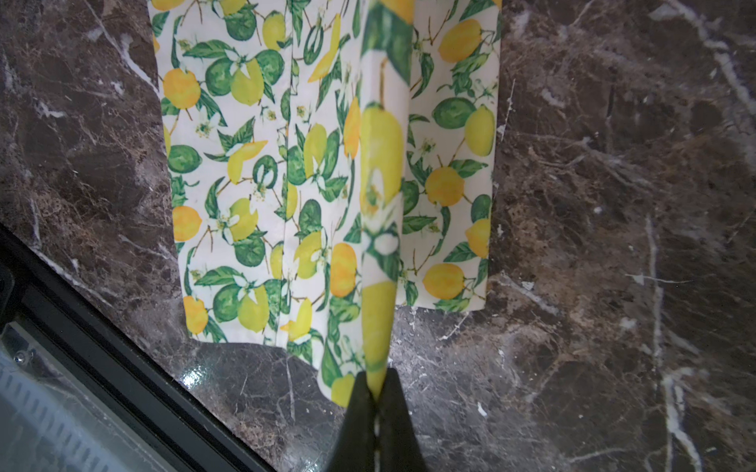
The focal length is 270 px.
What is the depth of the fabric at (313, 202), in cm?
19.7
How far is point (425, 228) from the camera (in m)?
0.17
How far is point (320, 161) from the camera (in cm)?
17.4
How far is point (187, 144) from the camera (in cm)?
19.8
